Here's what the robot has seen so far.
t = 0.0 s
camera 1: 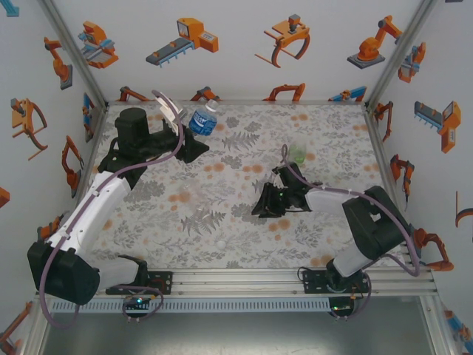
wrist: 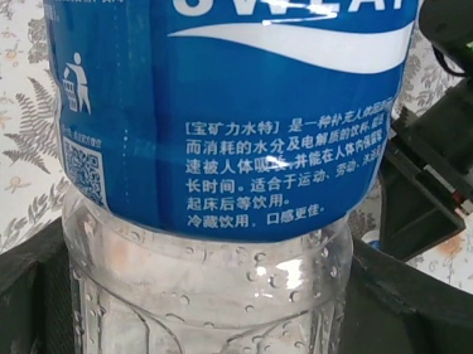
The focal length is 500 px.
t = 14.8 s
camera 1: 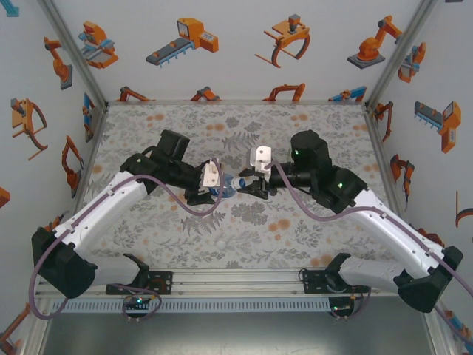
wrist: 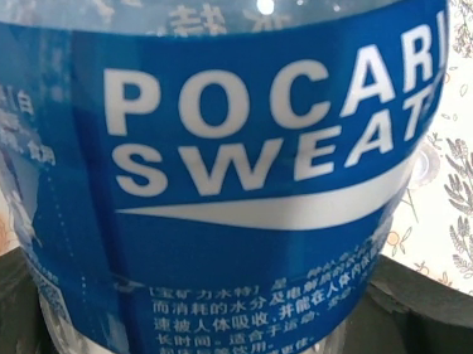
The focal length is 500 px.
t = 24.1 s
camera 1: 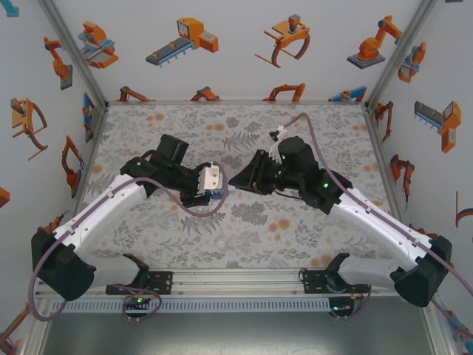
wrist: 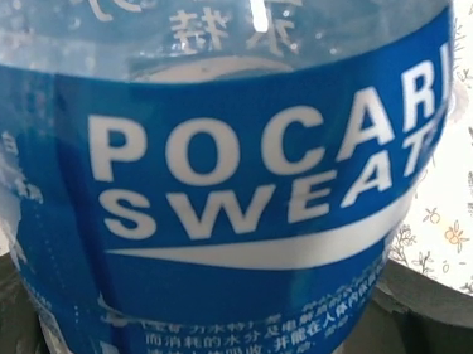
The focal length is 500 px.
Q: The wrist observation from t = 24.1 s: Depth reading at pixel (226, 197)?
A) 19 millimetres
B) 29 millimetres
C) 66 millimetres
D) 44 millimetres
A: D) 44 millimetres
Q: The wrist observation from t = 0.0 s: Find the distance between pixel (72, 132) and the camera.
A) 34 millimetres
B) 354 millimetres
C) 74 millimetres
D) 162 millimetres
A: C) 74 millimetres
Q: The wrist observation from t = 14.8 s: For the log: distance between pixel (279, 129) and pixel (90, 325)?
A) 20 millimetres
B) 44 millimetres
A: B) 44 millimetres
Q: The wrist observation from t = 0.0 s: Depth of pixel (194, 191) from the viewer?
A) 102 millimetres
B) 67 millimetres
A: B) 67 millimetres
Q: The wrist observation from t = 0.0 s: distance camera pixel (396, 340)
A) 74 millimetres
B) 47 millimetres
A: A) 74 millimetres
